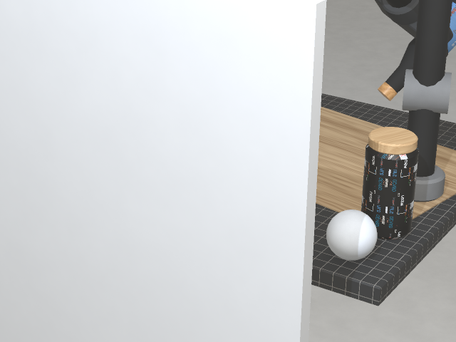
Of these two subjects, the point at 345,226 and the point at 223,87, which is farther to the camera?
the point at 345,226

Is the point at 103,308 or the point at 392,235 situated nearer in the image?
the point at 103,308

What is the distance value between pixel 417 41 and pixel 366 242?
0.306 metres

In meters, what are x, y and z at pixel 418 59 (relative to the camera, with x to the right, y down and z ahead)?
(0.267, -0.156, 1.460)

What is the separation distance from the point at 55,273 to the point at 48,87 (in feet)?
0.799

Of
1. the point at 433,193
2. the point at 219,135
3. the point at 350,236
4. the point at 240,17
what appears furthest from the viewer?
the point at 433,193

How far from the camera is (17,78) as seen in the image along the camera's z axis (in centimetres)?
119.8

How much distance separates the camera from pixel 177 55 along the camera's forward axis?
3.482ft

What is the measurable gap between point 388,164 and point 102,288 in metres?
0.412

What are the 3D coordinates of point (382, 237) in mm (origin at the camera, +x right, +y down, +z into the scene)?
(210, 91, 1422)

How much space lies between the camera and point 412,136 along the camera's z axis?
1393 millimetres

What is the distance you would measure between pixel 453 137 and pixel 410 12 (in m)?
0.260

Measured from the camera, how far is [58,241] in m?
1.258

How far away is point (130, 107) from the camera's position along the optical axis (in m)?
1.120

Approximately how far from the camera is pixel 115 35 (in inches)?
43.14

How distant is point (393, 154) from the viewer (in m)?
1.374

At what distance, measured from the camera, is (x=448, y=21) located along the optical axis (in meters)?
1.431

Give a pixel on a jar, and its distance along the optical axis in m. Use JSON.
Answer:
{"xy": [390, 180], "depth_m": 1.384}
